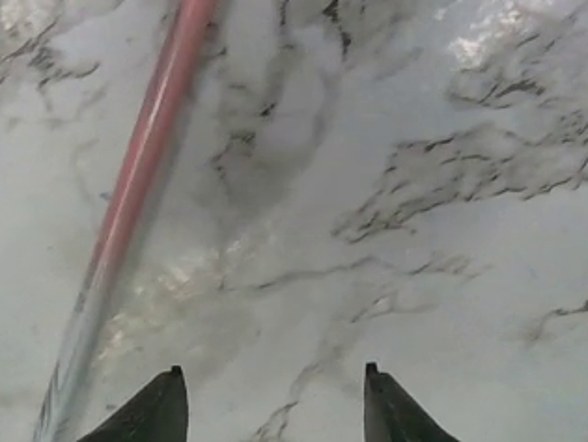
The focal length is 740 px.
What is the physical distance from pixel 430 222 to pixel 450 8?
0.049 metres

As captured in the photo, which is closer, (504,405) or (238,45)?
(238,45)

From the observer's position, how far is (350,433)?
202 mm

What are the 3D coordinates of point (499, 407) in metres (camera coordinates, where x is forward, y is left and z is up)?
(0.198, -0.057, -0.052)

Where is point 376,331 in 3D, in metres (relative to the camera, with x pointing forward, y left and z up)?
(0.188, -0.021, -0.029)

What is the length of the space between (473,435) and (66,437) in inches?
4.54

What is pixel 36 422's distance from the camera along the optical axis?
0.202 metres

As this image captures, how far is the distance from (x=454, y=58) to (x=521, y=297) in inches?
2.49

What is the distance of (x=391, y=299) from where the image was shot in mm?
185

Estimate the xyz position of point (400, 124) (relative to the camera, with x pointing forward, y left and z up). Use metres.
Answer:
(0.167, -0.024, 0.021)

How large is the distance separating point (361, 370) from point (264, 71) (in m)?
0.082

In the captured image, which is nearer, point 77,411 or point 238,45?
point 238,45

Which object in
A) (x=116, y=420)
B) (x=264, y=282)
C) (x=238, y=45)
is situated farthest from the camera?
(x=264, y=282)

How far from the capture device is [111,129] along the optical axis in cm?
16.8

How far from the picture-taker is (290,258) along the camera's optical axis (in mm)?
180

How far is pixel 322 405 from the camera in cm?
19.8

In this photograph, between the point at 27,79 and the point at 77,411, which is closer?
the point at 27,79

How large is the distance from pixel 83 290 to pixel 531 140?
11.4 centimetres

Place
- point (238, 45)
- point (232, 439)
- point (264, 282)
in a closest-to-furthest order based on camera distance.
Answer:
point (238, 45) → point (264, 282) → point (232, 439)

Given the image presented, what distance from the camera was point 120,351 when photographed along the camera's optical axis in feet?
0.629

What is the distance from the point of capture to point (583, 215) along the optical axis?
0.574ft

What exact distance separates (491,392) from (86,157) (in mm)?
121

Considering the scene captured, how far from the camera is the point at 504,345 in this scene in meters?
0.190
